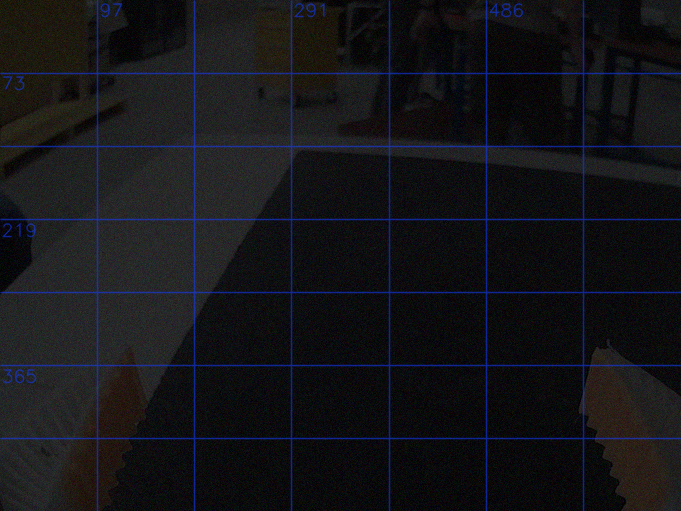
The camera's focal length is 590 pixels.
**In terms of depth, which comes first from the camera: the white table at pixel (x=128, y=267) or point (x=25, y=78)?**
the white table at pixel (x=128, y=267)

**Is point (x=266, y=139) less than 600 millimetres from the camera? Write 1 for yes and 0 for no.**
0

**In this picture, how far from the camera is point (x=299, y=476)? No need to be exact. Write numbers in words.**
three hundred forty-three millimetres

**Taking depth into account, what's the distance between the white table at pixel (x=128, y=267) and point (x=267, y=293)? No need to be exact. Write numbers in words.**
one hundred eighty-one millimetres

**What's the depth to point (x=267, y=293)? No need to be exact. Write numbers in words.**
five hundred forty-five millimetres

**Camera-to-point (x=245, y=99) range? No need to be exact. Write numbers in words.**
four thousand seven hundred seventy-eight millimetres

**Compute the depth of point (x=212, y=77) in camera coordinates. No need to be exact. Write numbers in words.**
five thousand eight hundred seventy millimetres

